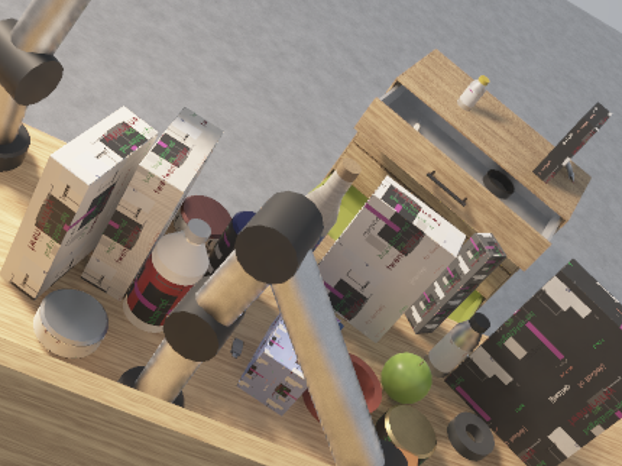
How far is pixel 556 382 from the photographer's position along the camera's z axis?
4.127ft

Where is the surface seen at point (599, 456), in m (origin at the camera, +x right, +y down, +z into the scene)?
(0.472, 0.366, 1.435)

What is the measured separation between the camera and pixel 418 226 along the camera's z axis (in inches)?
48.12

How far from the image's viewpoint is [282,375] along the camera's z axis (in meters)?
1.116

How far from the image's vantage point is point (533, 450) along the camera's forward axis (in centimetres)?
131.6

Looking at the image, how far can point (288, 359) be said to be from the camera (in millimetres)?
1116

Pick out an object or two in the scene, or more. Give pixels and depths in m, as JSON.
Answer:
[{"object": "box", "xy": [151, 203], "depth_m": 1.043}, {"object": "can", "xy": [408, 431], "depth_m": 1.204}, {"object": "bottle", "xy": [456, 345], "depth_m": 1.320}]

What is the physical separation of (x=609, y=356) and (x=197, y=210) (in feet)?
2.020

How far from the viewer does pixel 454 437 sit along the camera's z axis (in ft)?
4.186

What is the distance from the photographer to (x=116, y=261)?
111.0cm

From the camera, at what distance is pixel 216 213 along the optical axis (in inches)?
51.48

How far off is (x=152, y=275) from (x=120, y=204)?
0.318 ft

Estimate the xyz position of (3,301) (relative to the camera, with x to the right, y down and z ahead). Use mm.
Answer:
(-372, 83, 1061)

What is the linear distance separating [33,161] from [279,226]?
1.874ft
